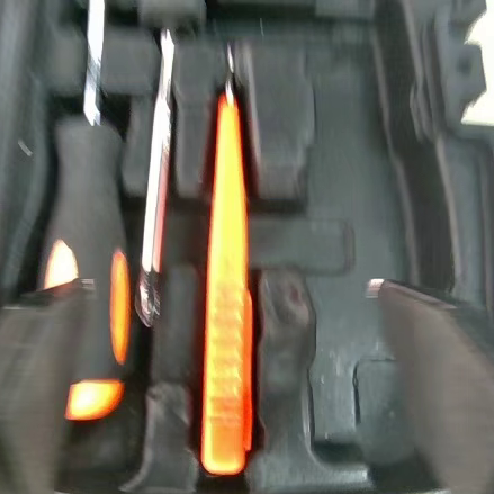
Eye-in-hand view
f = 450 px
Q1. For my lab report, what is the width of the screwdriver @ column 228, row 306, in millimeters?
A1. 11

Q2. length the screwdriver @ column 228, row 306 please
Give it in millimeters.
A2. 123

